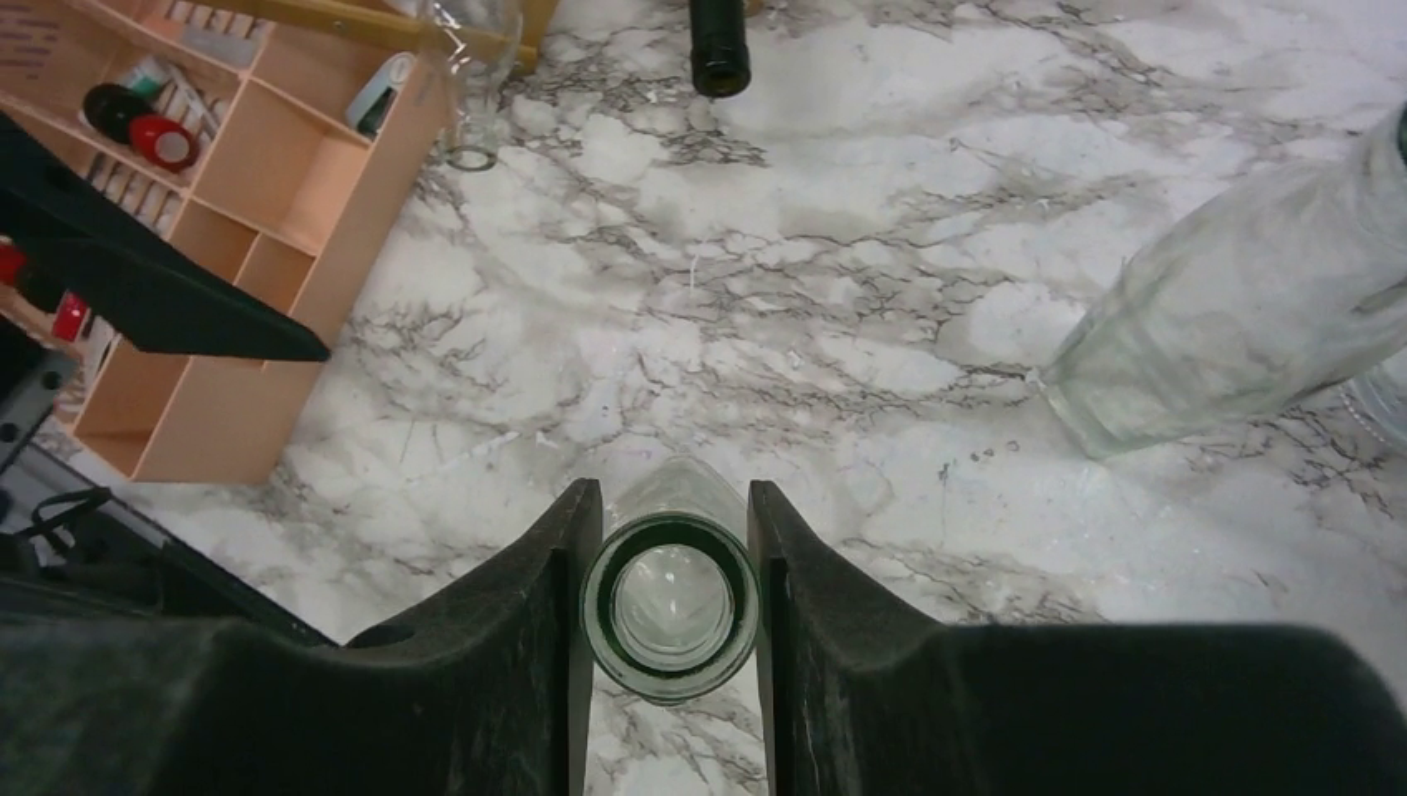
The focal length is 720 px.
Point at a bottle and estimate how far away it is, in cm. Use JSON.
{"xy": [1253, 307], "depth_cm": 16.2}
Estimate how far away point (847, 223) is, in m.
0.40
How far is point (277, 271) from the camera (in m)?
0.46
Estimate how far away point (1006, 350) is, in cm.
36.7
